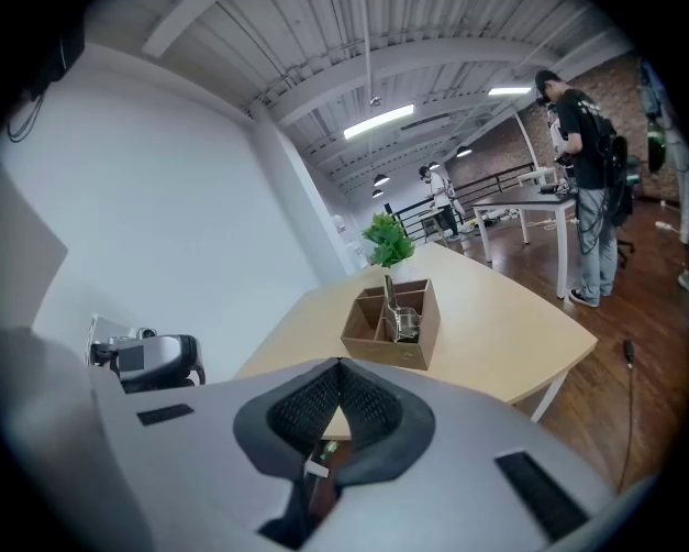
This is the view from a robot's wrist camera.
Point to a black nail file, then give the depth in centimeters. There isn't a black nail file in this view.
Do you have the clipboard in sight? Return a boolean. false
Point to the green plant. <387, 240>
